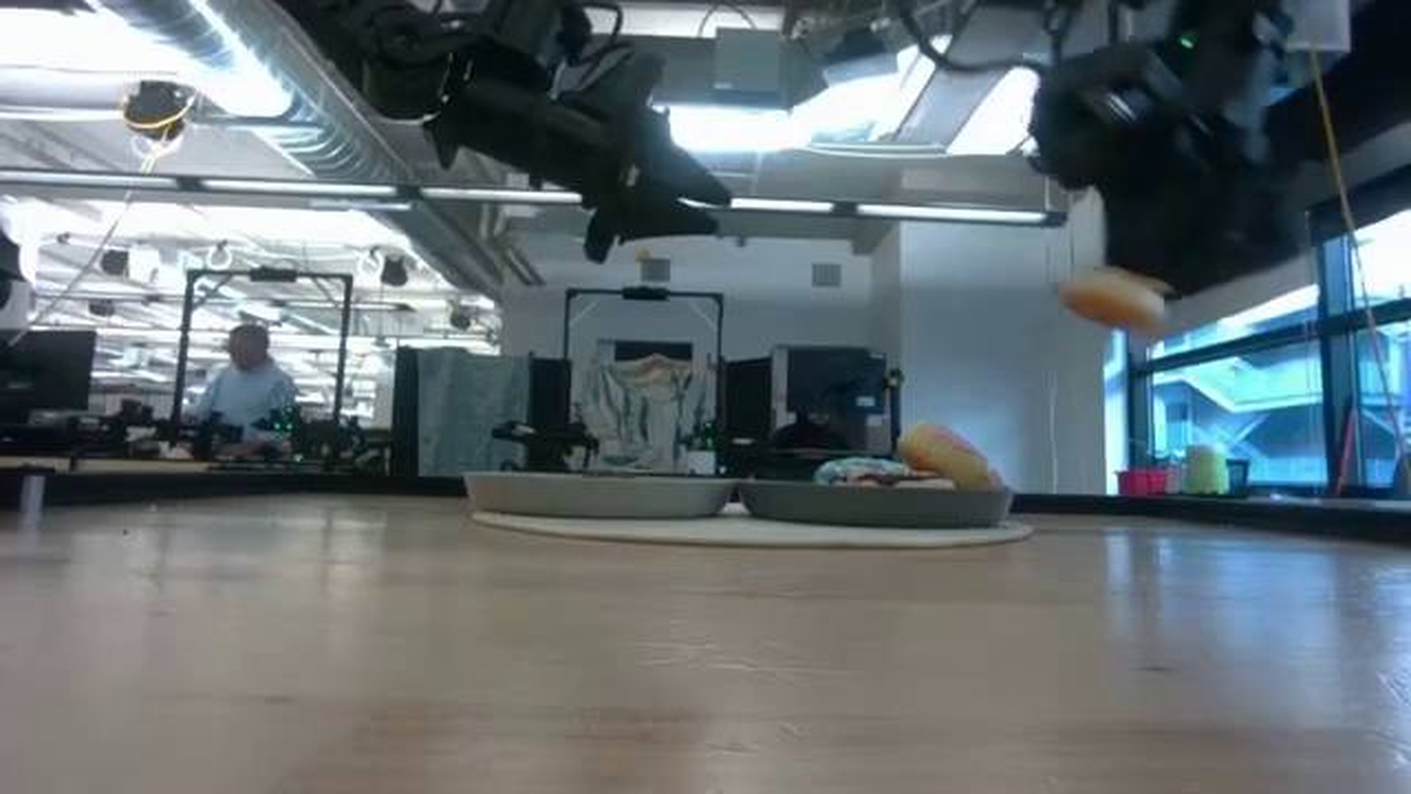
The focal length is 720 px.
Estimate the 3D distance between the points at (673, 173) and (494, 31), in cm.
16.4
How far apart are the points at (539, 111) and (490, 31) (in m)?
0.068
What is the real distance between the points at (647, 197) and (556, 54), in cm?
12.2
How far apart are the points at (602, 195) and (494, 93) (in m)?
0.105
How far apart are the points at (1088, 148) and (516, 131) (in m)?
0.369
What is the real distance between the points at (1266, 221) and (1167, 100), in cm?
15.6
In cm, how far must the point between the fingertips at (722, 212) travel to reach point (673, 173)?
5.4
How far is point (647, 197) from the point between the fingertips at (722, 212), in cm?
6.3
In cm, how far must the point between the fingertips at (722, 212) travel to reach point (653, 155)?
6.9
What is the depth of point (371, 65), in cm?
47.0
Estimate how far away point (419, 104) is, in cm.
51.4
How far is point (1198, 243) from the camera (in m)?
0.366
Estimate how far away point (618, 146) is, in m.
0.477
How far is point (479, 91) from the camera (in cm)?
50.4
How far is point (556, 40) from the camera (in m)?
0.535
